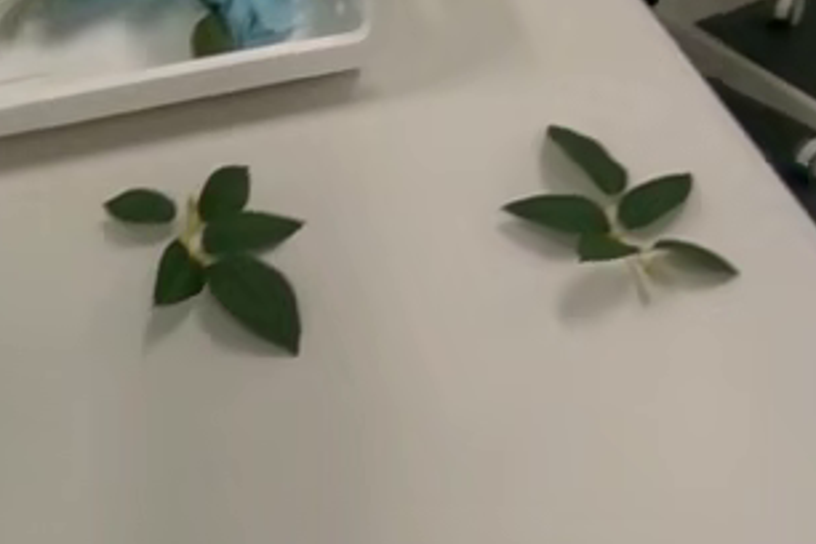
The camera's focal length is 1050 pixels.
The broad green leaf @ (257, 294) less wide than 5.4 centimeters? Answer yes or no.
Yes
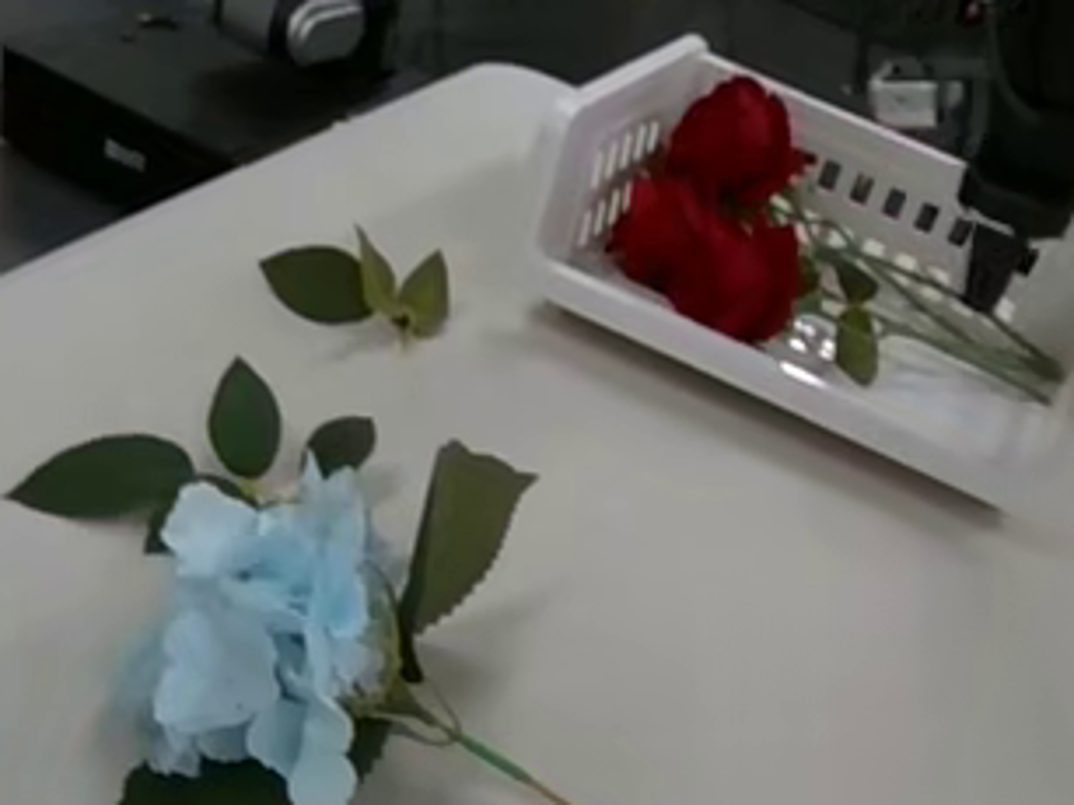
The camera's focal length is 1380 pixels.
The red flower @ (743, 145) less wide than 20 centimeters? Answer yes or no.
Yes
